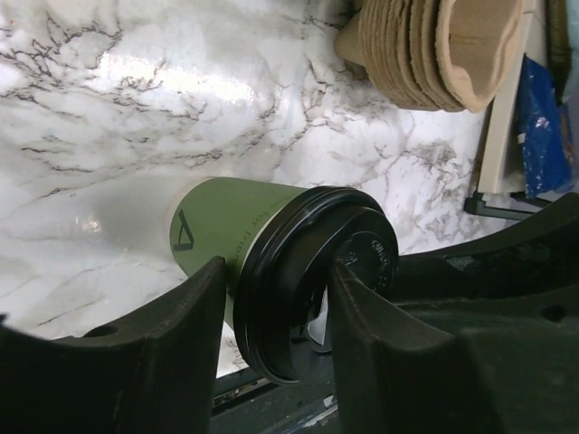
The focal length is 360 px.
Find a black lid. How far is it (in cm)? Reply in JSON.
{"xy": [330, 223], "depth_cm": 14.0}
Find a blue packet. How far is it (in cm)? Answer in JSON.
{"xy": [547, 158], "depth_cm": 45.3}
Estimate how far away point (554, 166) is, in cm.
45.7
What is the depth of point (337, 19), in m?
0.261
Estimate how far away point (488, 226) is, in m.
0.620
